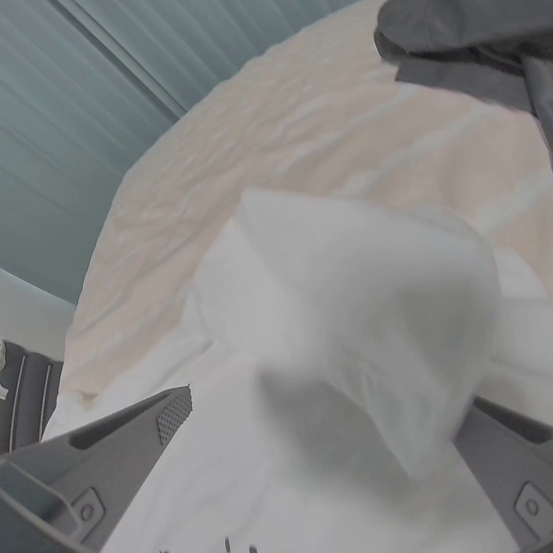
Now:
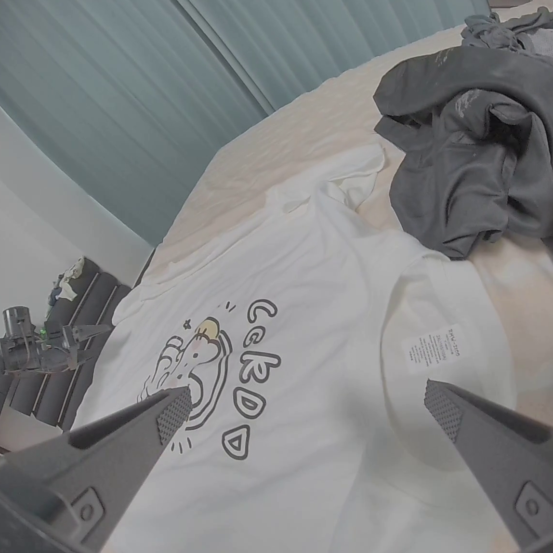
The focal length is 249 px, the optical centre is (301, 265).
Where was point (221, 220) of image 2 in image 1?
[144, 288]
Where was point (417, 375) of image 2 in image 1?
out of view
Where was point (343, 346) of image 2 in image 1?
out of view
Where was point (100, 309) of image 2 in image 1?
[40, 399]
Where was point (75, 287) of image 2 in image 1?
[4, 381]
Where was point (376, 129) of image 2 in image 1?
[402, 78]
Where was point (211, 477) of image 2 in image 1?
out of view
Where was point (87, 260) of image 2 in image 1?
[8, 345]
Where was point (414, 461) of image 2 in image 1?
out of view
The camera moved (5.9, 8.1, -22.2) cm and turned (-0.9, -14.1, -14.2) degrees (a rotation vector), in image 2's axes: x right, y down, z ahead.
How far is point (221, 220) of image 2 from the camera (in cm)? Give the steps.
Same point in image 1: (144, 288)
Lens distortion: too large to triangulate
Depth: about 51.8 cm
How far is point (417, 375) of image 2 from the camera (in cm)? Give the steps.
Same point in image 1: out of view, so can't triangulate
Depth: about 14.9 cm
